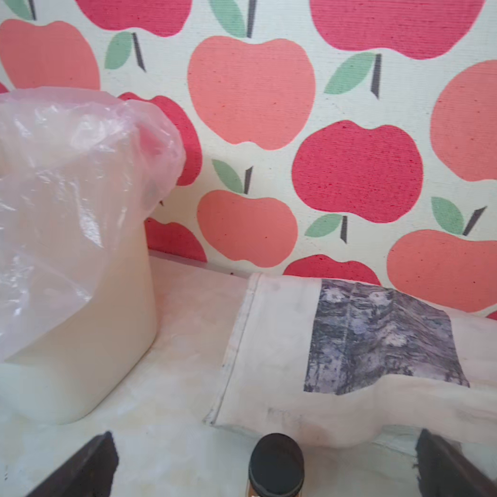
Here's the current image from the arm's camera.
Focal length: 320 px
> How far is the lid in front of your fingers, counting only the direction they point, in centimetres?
9.5
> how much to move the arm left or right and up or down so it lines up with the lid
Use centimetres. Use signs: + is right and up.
+0.8, -14.1
